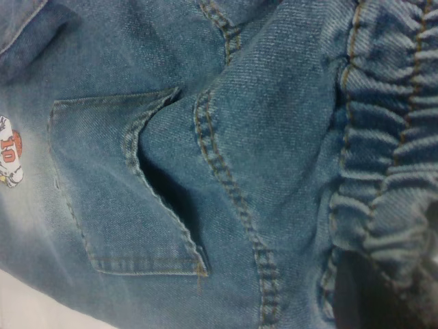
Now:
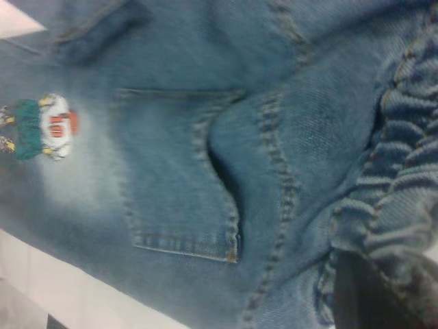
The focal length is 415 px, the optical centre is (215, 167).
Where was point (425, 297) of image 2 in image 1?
on the gripper
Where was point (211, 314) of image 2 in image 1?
out of view
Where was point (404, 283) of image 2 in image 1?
on the gripper
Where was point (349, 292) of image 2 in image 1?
on the gripper
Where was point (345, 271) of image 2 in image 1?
on the gripper
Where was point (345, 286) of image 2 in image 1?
on the gripper
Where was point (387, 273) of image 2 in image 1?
on the gripper
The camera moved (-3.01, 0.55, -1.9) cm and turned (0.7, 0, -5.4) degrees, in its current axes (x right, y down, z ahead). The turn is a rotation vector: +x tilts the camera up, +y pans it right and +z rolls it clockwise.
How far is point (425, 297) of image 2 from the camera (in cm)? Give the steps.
Match in image 1: it moves with the camera, so can't triangulate
Depth by eye: about 10.3 cm
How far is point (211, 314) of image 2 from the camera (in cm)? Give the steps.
Match in image 1: out of view, so can't triangulate
Depth by eye: about 23.3 cm
